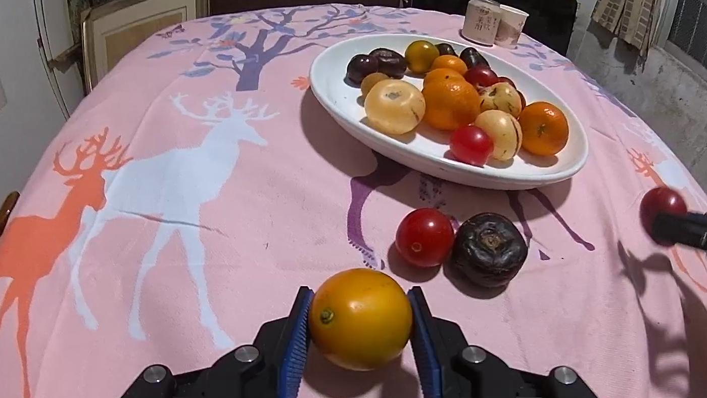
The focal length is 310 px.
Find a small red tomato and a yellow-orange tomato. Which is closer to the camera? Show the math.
Small red tomato: pixel (423, 240), depth ≈ 14.4 cm
Yellow-orange tomato: pixel (359, 320), depth ≈ 9.4 cm
Compare the depths: 9.4 < 14.4
Closer to the camera: yellow-orange tomato
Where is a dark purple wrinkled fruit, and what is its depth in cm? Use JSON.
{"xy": [490, 250], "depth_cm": 14.6}
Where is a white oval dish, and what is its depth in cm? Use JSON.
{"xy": [404, 147], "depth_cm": 17.1}
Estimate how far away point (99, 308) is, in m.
0.118
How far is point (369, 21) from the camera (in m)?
0.470
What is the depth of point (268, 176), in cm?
19.0
